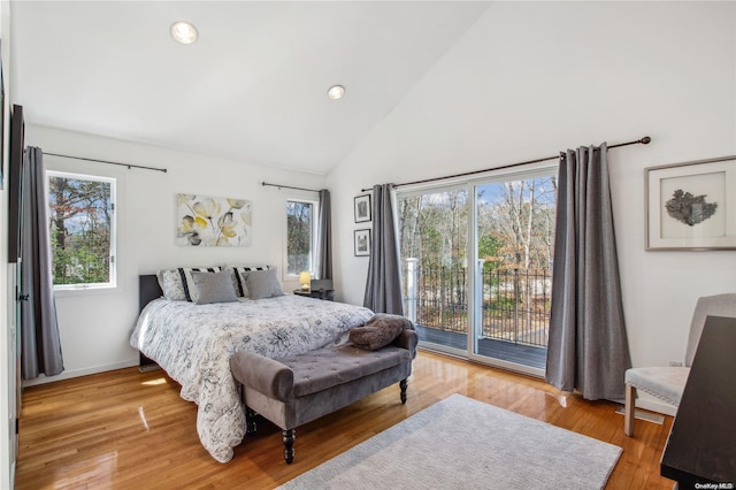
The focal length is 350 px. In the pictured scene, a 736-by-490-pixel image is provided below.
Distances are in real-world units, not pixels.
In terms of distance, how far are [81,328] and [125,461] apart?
2.10 metres

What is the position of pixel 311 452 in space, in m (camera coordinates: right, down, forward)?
(-0.36, 1.31, 2.23)

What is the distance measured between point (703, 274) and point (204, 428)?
3.61m

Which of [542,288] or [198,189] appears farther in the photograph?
[198,189]

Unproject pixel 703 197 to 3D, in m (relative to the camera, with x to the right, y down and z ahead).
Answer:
(2.43, -0.35, 2.57)

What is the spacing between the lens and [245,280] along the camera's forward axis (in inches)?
168

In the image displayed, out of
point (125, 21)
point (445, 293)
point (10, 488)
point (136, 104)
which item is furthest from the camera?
point (445, 293)

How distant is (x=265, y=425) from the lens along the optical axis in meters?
2.60

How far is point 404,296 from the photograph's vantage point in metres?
4.77

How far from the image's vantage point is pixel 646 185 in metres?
2.79

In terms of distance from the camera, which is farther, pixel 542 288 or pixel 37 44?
pixel 542 288

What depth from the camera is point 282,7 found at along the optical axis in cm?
288

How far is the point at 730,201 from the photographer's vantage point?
2.46 metres

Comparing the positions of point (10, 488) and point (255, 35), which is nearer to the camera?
point (10, 488)

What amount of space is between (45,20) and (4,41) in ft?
5.77

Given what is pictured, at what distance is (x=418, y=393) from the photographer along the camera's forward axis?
312 centimetres

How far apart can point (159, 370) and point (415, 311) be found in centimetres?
305

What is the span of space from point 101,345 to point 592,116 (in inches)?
207

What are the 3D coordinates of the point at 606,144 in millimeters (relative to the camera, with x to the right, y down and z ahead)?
(1984, -837, 2949)

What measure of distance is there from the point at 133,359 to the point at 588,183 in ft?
15.9

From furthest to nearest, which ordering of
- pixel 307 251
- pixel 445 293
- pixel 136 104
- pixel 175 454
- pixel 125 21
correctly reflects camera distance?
1. pixel 307 251
2. pixel 445 293
3. pixel 136 104
4. pixel 125 21
5. pixel 175 454

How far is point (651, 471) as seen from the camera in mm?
2008

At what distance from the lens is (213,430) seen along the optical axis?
2186 millimetres
